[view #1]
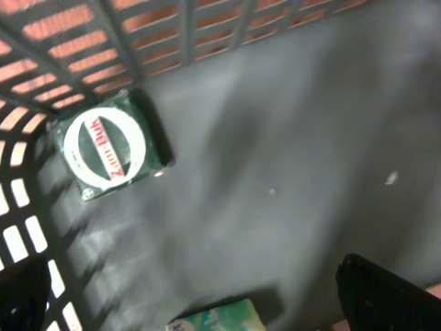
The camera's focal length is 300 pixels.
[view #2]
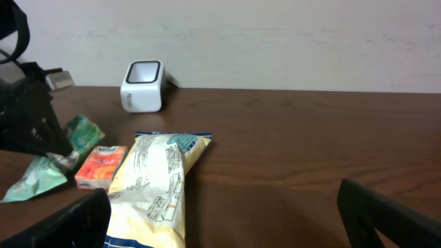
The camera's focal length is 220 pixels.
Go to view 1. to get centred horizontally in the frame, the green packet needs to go right.
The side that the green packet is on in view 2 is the left.
